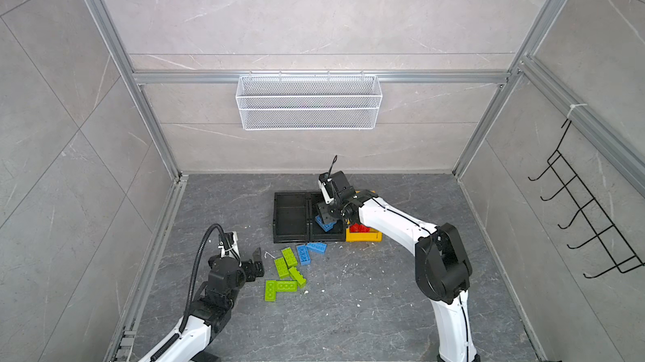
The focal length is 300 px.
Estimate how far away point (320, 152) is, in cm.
119.5
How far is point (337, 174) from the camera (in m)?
0.795
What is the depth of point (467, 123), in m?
1.097
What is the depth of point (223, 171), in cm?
126.5
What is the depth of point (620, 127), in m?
0.639
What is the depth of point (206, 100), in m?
1.016
